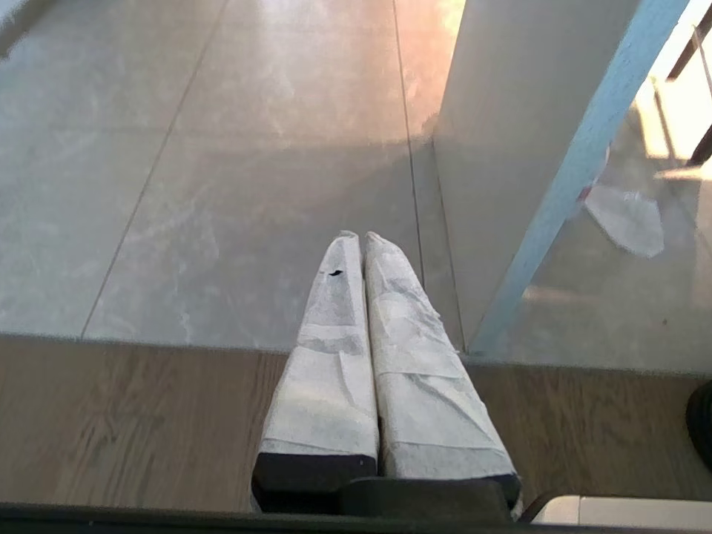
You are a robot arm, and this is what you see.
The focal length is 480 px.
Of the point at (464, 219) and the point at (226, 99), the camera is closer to the point at (464, 219).
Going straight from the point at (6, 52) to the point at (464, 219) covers 1.5 metres.
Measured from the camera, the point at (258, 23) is 1.7 metres away.
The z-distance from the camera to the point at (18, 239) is 0.9 metres.
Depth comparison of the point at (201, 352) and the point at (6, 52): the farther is the point at (6, 52).
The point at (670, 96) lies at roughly 1.5 metres from the camera.
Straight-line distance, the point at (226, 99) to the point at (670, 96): 1.3 metres.
